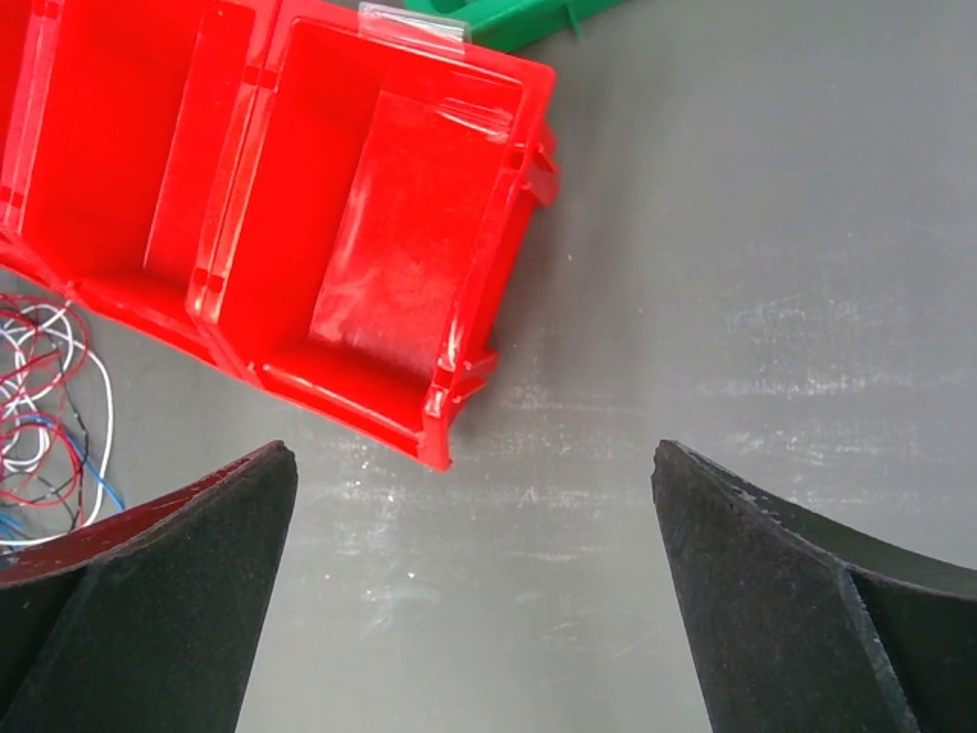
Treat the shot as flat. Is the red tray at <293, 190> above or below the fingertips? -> In the shot, the red tray at <293, 190> is above the fingertips.
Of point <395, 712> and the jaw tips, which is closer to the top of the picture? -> The jaw tips are nearer the top of the picture than point <395, 712>.
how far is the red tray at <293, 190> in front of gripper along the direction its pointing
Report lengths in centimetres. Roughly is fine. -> The red tray at <293, 190> is 16 cm ahead.
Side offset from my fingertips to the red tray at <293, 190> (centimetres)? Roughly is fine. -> Just about 9 cm to the left.
